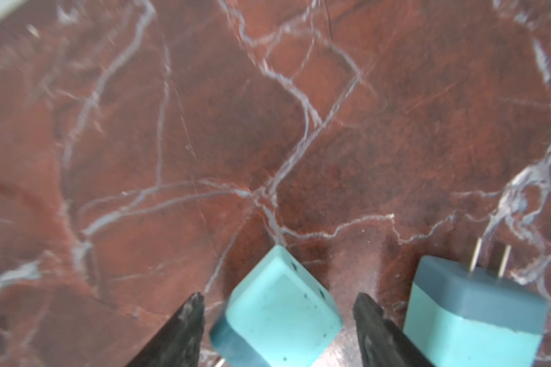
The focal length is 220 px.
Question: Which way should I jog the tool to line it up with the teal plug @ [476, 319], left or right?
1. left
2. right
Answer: 2.

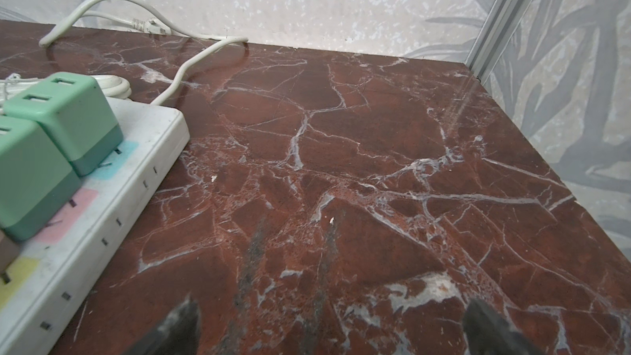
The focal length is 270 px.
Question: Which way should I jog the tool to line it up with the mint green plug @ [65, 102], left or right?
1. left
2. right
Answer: 1.

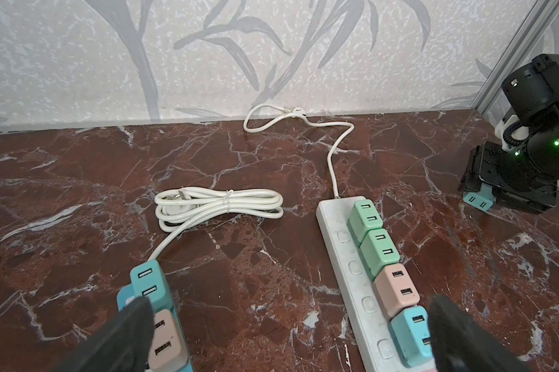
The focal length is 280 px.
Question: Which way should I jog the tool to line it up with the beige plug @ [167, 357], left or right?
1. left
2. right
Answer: 1.

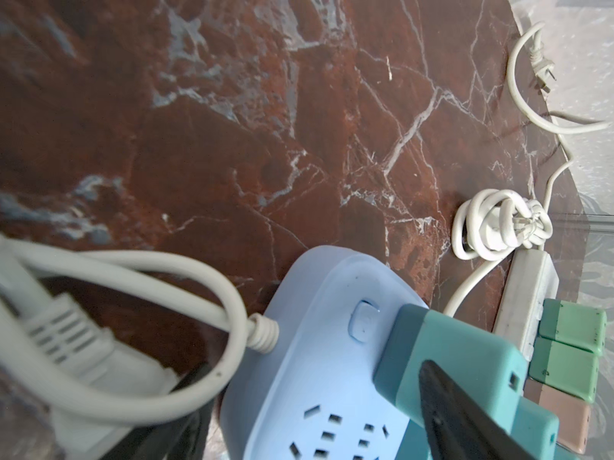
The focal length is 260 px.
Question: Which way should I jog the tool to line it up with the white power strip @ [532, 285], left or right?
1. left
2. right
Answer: 2.

